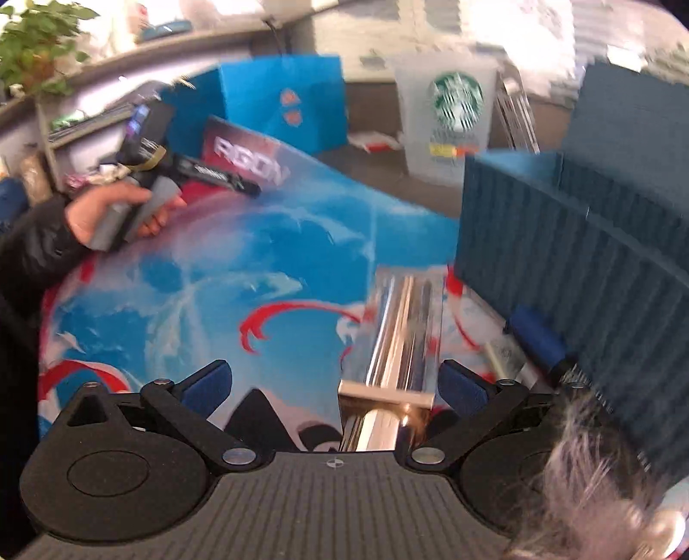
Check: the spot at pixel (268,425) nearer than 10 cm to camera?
no
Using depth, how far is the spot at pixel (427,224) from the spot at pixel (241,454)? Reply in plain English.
Between the spot at pixel (427,224) and the spot at pixel (241,454), the distance is 28.5 cm.
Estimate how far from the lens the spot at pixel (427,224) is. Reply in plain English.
The depth at the spot at pixel (427,224) is 30.1 cm.
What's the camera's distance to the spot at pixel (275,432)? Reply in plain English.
The distance from the camera to the spot at pixel (275,432) is 14.6 cm.
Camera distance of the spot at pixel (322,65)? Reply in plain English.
The picture puts the spot at pixel (322,65) at a depth of 48.0 cm.
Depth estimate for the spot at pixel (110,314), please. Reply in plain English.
Along the camera's viewing axis, the spot at pixel (110,314) is 23.0 cm out.
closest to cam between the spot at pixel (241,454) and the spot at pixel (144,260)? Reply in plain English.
Between the spot at pixel (241,454) and the spot at pixel (144,260), the lens is nearest to the spot at pixel (241,454).
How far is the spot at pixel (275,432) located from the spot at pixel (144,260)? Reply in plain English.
Between the spot at pixel (275,432) and the spot at pixel (144,260), the distance is 24.8 cm.
